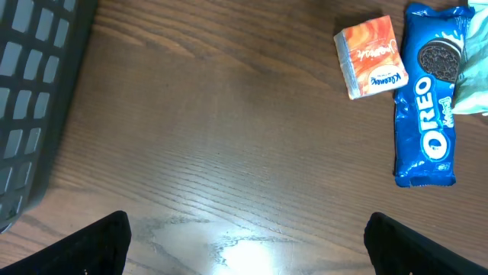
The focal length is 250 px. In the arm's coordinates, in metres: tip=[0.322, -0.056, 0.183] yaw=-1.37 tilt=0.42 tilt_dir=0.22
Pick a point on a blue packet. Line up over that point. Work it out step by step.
Blue packet: at (436, 27)
Going straight down, the gripper lands at: (246, 161)
Offset right in the picture ≈ 0.190 m
Offset up in the picture ≈ 0.142 m
Picture right, in the arm's axes = (cos(yaw), sin(yaw)) = (cos(-1.37), sin(-1.37)) = (0.199, -0.980)
Picture up, in the arm's axes = (-sin(yaw), cos(yaw)) = (0.980, 0.199)
Move = offset right · picture right + offset up · picture up = 0.190 · (0.199, -0.980) + 0.142 · (0.980, 0.199) = (0.177, -0.158) m
Target = tip + move = (0.322, -0.056) + (0.177, -0.158) = (0.499, -0.214) m
Distance to move = √(0.177² + (-0.158)²) = 0.237 m
Lined up to begin with (within 0.02 m)? 0.237 ≥ 0.02, so no
